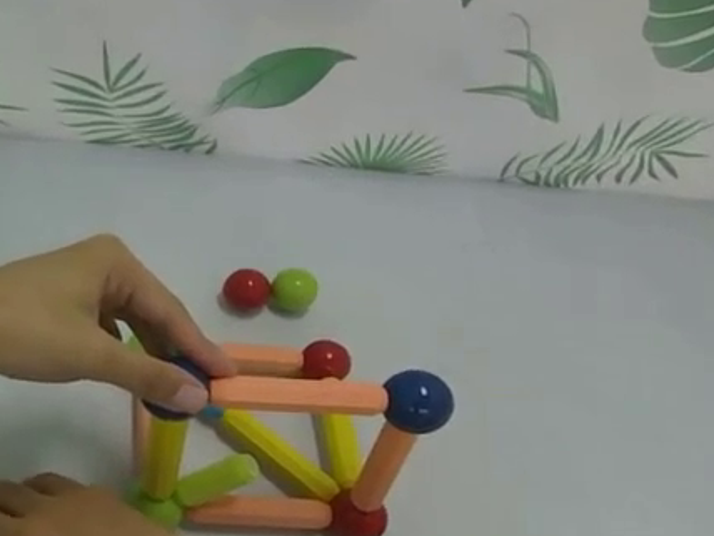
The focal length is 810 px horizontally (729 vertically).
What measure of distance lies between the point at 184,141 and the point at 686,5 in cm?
38.1

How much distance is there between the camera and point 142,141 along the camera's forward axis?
689mm

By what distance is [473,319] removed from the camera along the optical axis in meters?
0.68

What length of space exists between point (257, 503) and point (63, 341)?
0.641 feet

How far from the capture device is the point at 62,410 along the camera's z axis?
0.48 metres

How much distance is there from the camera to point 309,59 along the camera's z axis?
63.0 cm

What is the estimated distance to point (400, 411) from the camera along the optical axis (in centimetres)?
40.8

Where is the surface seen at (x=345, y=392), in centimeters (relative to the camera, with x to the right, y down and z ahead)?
(-0.6, 6.6, 39.5)

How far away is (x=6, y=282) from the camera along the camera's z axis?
0.32m

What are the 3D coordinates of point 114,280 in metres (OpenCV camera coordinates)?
(-0.105, 0.006, 0.344)

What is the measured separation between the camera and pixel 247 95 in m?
0.65

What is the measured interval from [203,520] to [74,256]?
0.683ft

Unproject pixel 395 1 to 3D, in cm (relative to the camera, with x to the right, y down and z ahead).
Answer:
(2.5, -20.4, 58.9)

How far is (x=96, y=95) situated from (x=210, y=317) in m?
0.23

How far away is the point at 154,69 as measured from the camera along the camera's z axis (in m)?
0.62

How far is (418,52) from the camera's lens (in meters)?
0.63
